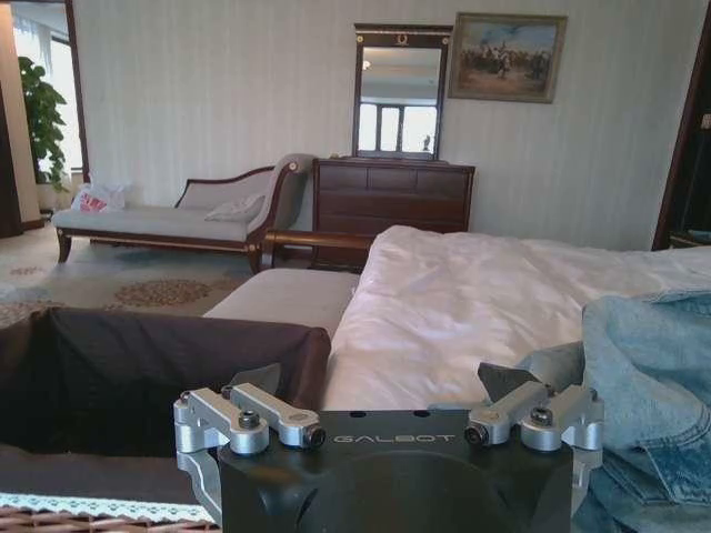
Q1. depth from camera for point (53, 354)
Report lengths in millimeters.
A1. 620 millimeters

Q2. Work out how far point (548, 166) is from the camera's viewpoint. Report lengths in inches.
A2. 137.0 inches

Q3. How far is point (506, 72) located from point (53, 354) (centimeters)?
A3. 354.7 centimeters

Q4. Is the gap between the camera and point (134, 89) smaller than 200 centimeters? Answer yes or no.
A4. No

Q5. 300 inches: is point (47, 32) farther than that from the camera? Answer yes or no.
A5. No

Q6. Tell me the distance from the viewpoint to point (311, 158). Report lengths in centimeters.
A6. 316.4 centimeters

